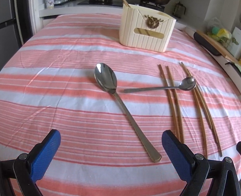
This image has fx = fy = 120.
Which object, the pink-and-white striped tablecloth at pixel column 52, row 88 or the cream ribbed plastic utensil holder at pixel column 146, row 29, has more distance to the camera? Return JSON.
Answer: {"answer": "cream ribbed plastic utensil holder"}
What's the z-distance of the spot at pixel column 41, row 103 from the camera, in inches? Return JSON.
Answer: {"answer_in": 7.0}
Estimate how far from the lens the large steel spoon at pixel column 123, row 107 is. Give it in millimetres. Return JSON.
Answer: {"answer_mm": 201}
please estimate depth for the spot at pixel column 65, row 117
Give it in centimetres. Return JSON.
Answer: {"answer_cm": 17.1}
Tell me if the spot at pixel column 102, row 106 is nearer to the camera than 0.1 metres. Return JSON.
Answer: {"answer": false}
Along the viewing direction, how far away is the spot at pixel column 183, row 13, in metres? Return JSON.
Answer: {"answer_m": 0.926}
